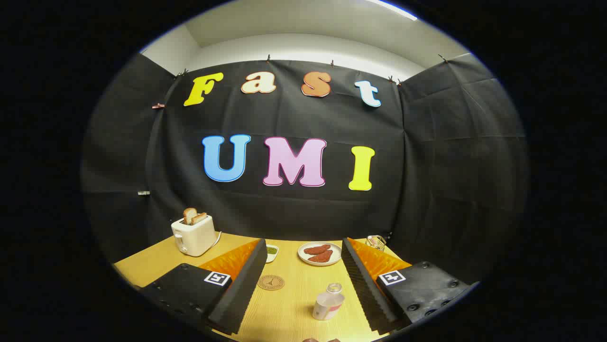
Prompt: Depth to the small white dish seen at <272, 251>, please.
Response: Its depth is about 0.613 m.

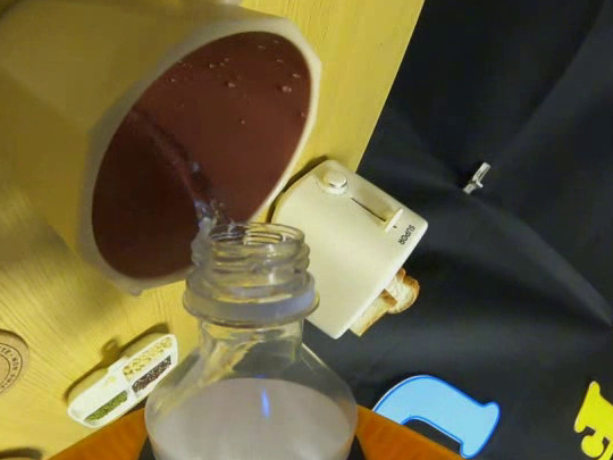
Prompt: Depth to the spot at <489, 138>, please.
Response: Its depth is about 0.925 m.

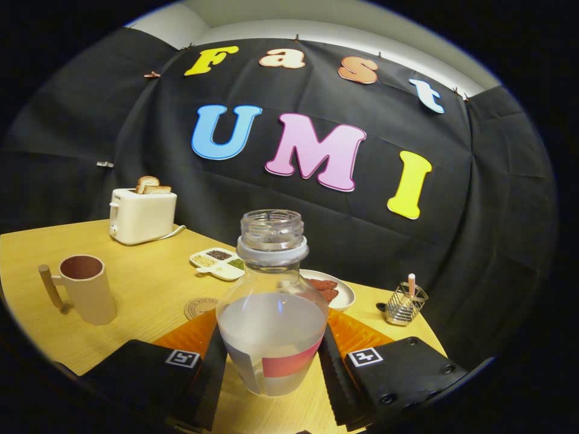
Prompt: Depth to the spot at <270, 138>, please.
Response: Its depth is about 0.722 m.

